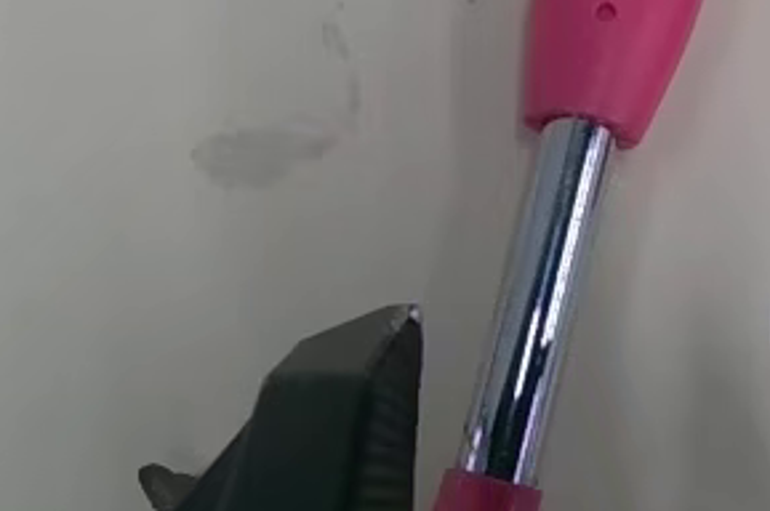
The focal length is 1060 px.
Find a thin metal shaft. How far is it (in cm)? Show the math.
Pixel: (555, 232)
Edges: (495, 477), (579, 120)
Span in pixels = sqrt((579 - 495)^2 + (477 - 120)^2) = 367 px
Physical span ≈ 4.2 cm
Depth = focal length * physical span / span in pixels = 1060 * 4.2 / 367 = 12.1 cm
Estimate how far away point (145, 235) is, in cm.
12.8
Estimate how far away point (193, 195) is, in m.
0.129
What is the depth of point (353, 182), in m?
0.128
